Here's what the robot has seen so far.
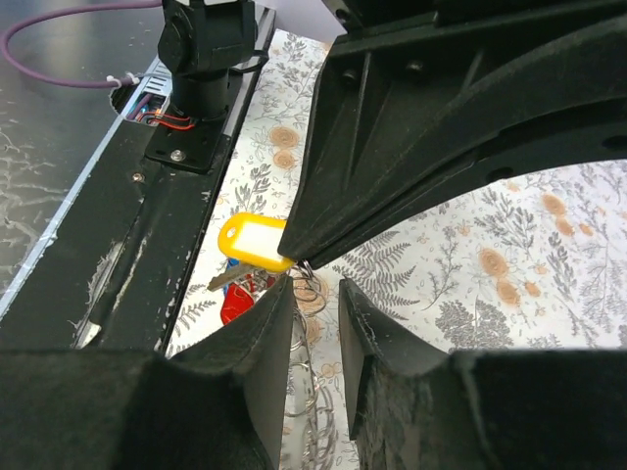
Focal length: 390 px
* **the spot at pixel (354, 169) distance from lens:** 13.7 cm.
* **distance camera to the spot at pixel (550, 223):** 53.6 cm.
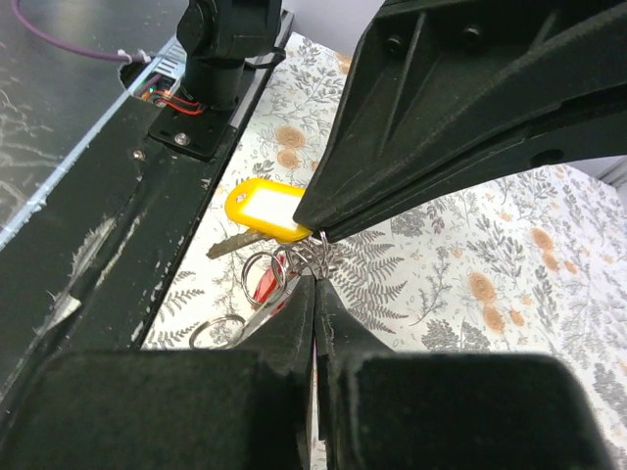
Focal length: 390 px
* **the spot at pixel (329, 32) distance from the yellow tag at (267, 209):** 63.6 cm.
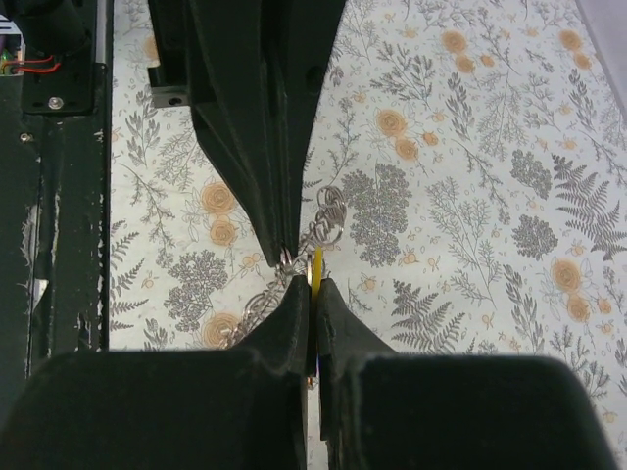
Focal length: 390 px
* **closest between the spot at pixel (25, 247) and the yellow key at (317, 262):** The yellow key at (317, 262).
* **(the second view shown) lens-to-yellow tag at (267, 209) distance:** 15.2 cm.
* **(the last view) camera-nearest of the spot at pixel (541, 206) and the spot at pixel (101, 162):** The spot at pixel (101, 162).
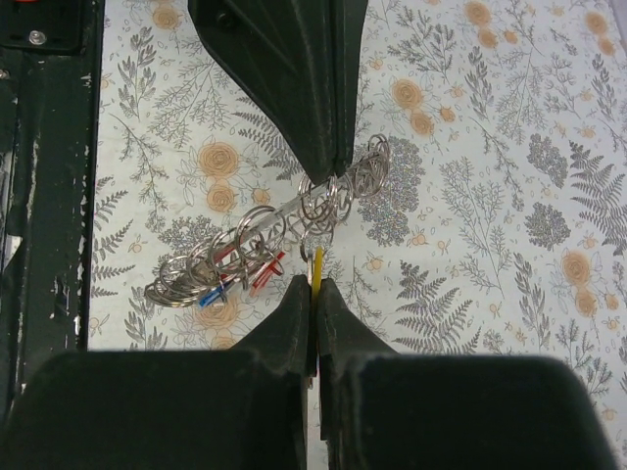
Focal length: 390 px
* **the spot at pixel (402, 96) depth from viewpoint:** 45.5 cm.
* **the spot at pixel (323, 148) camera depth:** 12.7 cm.
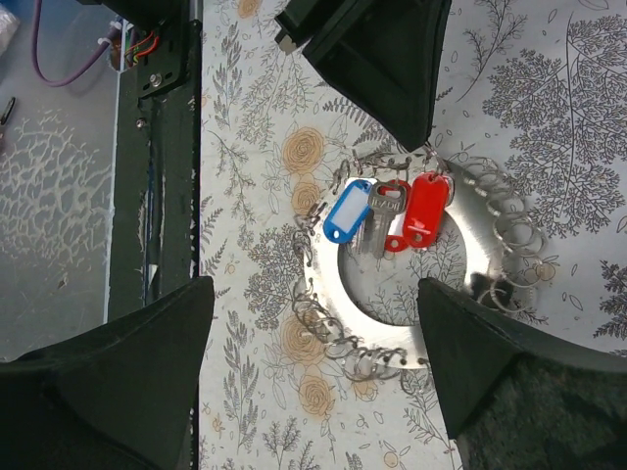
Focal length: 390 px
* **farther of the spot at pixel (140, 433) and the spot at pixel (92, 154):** The spot at pixel (92, 154).
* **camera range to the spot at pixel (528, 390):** 7.1 cm.
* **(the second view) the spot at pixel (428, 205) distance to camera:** 51.9 cm.
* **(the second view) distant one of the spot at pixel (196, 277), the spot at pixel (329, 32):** The spot at pixel (329, 32).
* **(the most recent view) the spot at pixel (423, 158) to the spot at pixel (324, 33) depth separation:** 7.4 cm.
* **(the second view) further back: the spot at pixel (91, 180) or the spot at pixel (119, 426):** The spot at pixel (91, 180).
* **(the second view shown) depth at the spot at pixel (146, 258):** 33.6 cm.
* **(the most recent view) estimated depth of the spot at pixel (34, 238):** 49.6 cm.
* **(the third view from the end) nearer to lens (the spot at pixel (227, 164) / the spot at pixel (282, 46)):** The spot at pixel (282, 46).
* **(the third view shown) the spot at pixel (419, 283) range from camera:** 43.4 cm.
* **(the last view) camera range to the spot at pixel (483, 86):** 24.9 cm.
